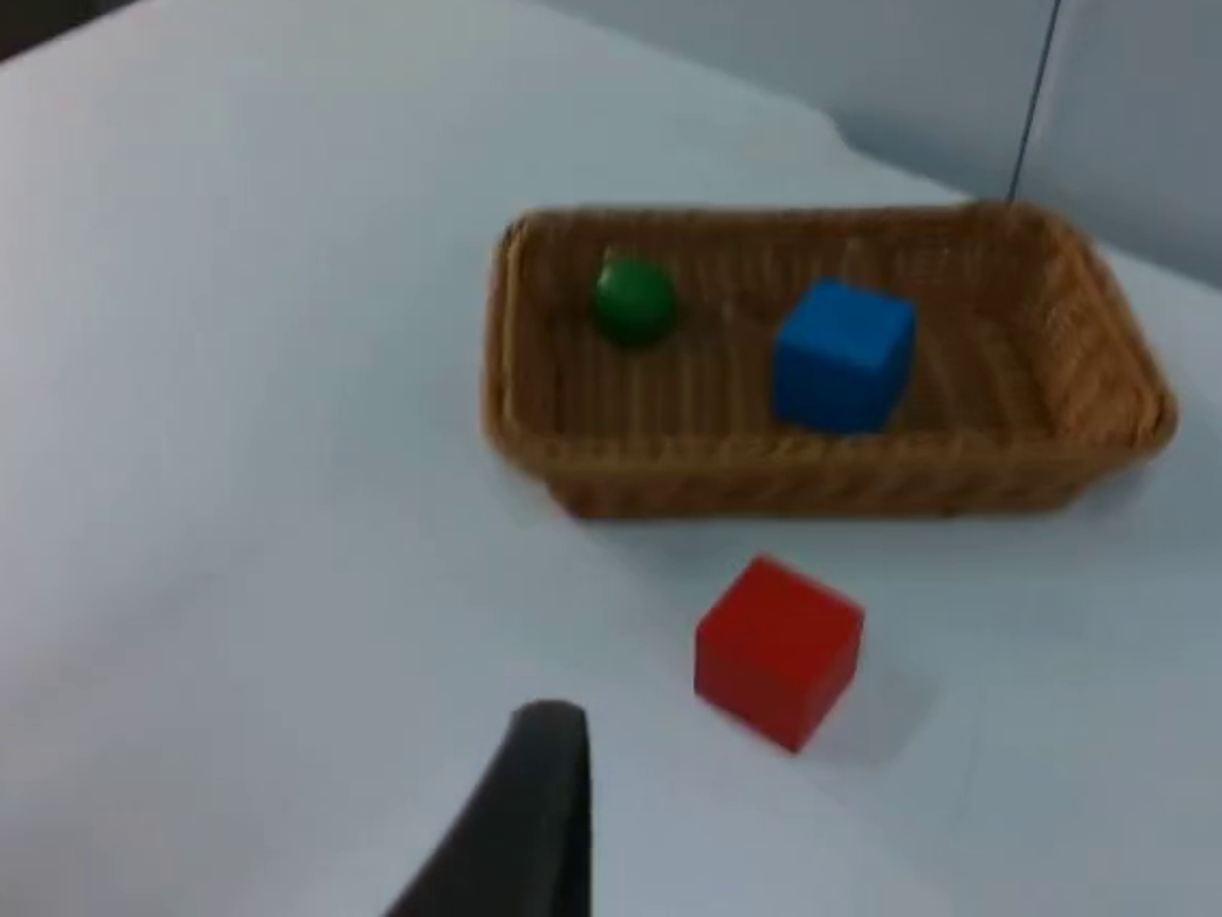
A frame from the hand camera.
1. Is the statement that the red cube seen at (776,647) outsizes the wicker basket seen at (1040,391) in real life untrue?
yes
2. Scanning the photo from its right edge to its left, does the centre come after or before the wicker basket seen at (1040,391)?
after
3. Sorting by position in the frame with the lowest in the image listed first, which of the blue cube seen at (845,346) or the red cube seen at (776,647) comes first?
the red cube
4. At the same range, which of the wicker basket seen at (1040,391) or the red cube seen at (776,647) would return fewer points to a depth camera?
the red cube
